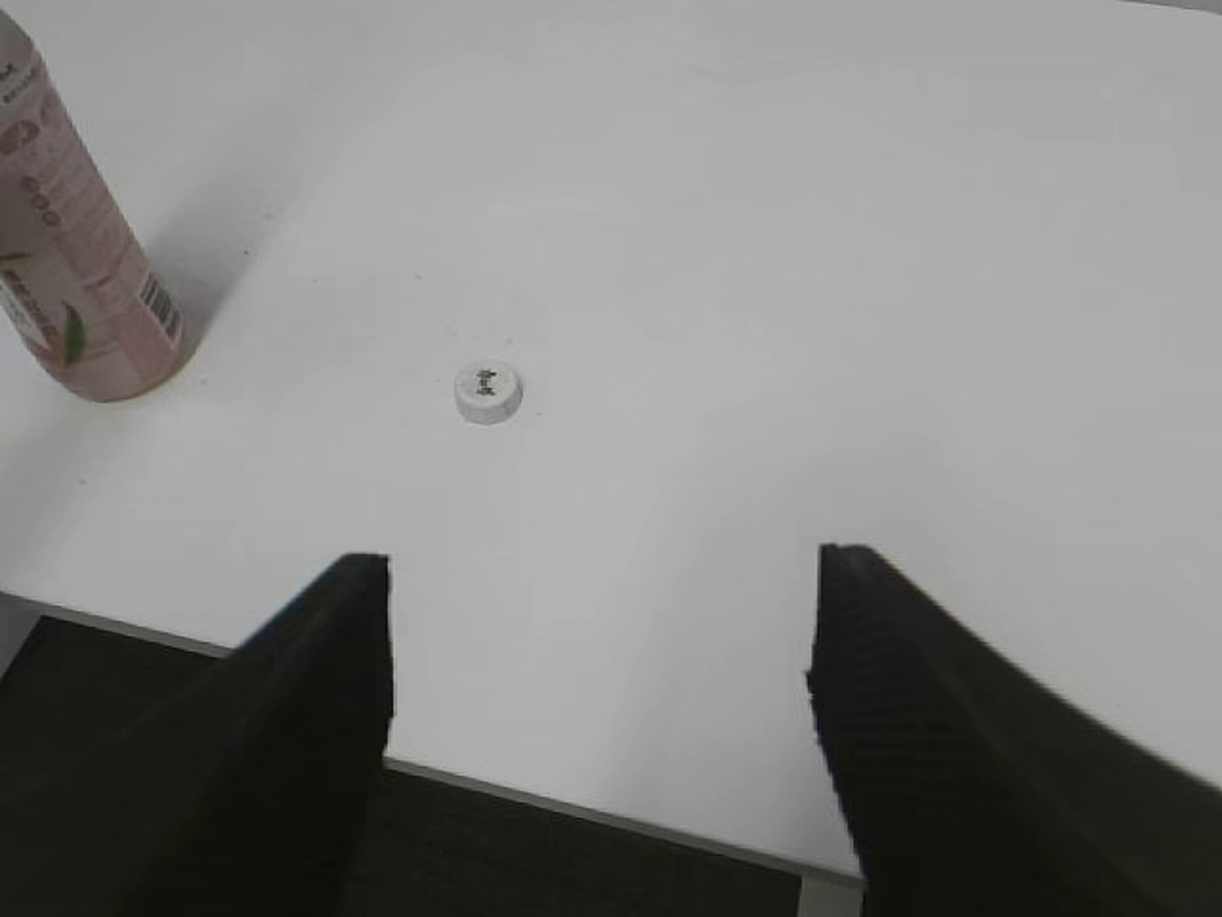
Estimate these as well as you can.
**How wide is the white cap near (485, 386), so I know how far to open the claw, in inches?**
Roughly 1.1in

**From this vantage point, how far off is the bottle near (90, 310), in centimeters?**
Roughly 38.3cm

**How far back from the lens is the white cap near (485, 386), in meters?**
Roughly 0.422m

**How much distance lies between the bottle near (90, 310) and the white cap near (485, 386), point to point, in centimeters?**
Roughly 16.2cm

